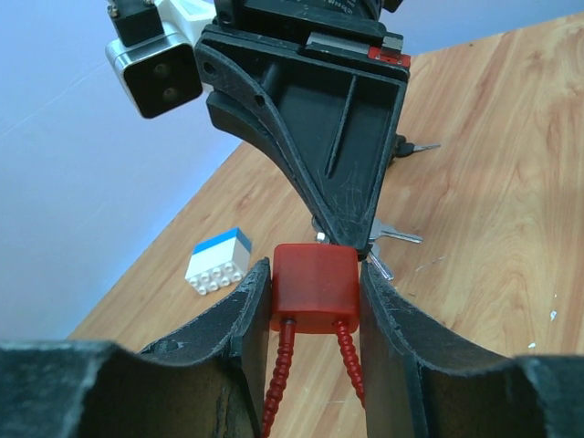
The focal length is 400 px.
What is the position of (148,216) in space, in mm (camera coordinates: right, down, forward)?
(-234, -3, 665)

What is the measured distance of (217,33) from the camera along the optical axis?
186 mm

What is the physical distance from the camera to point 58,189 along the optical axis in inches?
22.69

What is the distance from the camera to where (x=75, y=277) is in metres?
0.59

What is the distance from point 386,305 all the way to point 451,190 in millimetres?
318

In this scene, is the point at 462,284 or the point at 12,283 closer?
the point at 462,284

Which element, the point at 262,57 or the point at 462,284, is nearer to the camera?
the point at 262,57

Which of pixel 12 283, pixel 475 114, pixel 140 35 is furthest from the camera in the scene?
pixel 12 283

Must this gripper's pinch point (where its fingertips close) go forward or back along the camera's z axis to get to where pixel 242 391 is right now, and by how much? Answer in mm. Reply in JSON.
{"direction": "back", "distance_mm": 70}

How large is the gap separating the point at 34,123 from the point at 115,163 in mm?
114

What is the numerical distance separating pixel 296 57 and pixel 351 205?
0.240 ft

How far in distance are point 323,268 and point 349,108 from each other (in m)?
0.08

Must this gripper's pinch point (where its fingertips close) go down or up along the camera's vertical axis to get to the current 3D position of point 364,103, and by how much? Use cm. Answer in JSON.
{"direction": "up", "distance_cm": 7.3}

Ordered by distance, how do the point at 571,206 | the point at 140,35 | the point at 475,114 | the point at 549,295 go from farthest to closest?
the point at 475,114
the point at 571,206
the point at 549,295
the point at 140,35

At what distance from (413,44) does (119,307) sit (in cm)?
64.6

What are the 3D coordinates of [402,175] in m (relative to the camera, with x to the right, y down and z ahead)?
(0.127, -0.049, 0.442)

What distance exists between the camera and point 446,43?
664mm

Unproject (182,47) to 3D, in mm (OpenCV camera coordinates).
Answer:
(-59, -93, 219)

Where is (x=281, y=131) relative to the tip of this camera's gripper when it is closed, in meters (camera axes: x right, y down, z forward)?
(-0.015, -0.058, 0.029)

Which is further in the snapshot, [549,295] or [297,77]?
[549,295]

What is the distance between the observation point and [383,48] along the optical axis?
0.18 m

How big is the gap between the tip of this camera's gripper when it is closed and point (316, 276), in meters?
0.005

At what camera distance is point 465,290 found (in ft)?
0.97

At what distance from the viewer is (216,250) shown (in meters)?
0.47

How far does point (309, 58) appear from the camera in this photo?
0.18 m

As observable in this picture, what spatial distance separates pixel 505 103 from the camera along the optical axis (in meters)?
0.44

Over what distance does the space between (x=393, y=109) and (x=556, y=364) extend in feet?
0.53
